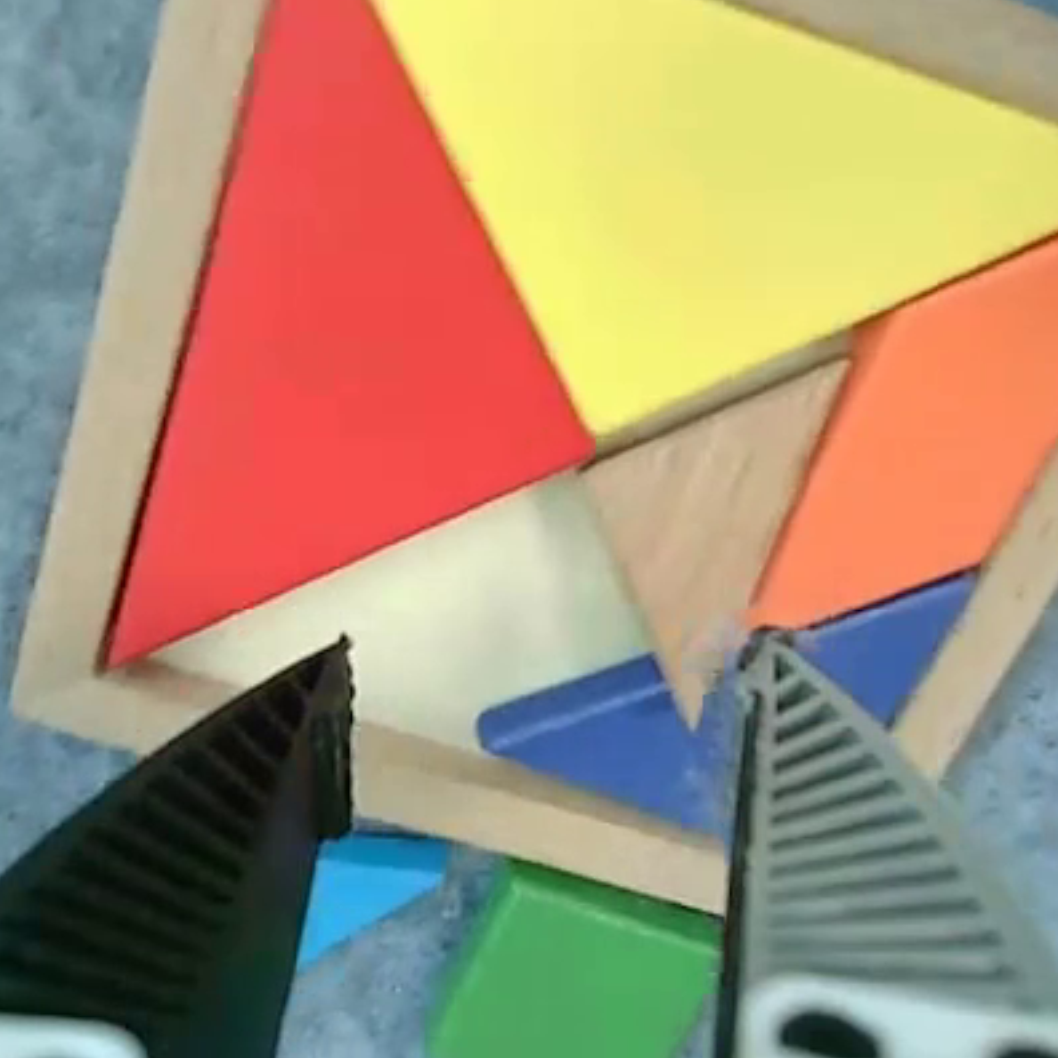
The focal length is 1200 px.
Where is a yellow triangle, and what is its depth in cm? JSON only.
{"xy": [706, 185], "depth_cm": 13.1}
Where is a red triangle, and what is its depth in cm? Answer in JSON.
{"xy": [367, 388], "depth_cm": 14.1}
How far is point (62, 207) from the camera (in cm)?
14.3
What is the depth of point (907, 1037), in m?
0.072
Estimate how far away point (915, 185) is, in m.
0.130
